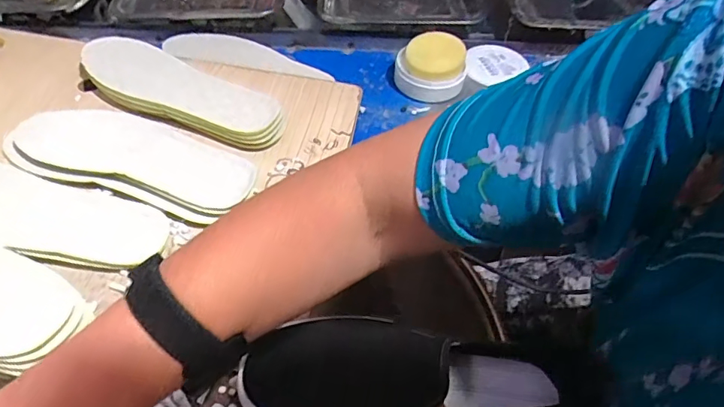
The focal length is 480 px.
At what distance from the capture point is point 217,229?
26.6 centimetres

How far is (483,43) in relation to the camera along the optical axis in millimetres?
783

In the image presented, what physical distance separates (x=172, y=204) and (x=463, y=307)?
30.7 cm

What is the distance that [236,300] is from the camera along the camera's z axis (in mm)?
251

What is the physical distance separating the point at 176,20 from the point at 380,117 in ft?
1.208

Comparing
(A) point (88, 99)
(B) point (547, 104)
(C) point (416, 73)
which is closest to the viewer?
(B) point (547, 104)

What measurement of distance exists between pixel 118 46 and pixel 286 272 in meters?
0.478

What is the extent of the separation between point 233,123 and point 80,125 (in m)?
0.162

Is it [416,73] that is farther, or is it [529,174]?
[416,73]

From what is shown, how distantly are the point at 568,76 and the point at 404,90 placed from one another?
1.683 feet

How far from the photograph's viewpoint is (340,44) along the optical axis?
79.0 centimetres

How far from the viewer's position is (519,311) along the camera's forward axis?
557 millimetres

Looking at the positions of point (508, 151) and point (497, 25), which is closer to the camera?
point (508, 151)

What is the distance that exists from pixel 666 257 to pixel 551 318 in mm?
317

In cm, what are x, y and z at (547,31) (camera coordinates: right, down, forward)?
(29.0, -27.0, 75.3)

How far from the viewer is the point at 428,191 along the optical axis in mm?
245

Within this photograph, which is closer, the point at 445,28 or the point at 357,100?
the point at 357,100

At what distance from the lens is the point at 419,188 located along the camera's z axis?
246mm

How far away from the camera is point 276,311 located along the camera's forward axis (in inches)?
10.37

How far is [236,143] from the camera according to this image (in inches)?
20.97

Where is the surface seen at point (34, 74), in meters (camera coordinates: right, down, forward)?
(-0.427, -0.168, 0.627)

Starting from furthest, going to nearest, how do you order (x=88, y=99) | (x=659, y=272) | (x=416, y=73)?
(x=416, y=73) > (x=88, y=99) > (x=659, y=272)

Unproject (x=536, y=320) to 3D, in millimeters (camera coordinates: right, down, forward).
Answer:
(199, 133, 548)
